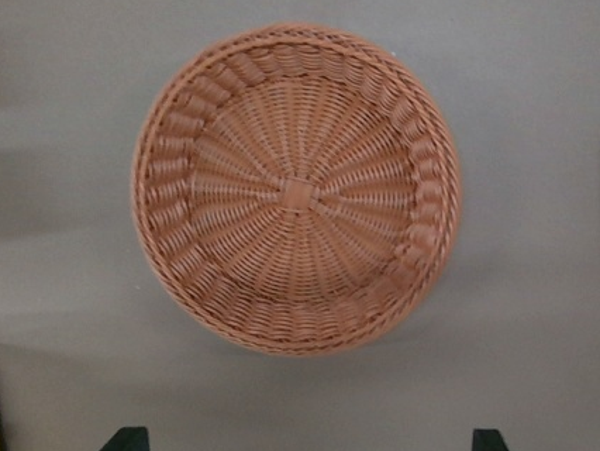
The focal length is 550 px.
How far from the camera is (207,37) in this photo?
1.748ft

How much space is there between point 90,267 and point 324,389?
0.271 m

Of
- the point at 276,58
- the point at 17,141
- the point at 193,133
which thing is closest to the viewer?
the point at 276,58

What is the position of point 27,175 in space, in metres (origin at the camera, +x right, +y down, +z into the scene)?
(-0.267, -0.048, 0.570)

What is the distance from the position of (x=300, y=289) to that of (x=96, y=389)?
25.0 centimetres

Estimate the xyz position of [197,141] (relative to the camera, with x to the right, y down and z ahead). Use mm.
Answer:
(-94, -78, 530)

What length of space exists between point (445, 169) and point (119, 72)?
32.1 centimetres

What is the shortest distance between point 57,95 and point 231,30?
0.590ft

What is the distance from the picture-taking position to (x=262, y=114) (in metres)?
0.525

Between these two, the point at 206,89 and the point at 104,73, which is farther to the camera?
the point at 104,73

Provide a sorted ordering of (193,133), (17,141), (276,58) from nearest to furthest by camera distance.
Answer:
1. (276,58)
2. (193,133)
3. (17,141)

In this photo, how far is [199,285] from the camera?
0.529 meters

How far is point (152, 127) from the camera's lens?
0.493 m

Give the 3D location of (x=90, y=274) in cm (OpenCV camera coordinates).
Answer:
(-21.1, 5.0, 57.7)

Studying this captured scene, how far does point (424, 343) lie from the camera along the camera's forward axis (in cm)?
55.1

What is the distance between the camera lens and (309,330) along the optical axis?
519 mm

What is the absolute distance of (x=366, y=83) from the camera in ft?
1.610

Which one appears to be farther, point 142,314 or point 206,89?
point 142,314

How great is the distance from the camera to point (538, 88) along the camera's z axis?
19.91 inches

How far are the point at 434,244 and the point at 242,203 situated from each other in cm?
18.7

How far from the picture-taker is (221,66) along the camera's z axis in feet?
1.601

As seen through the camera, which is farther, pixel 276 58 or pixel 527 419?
pixel 527 419

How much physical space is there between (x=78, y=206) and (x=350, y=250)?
0.899 ft
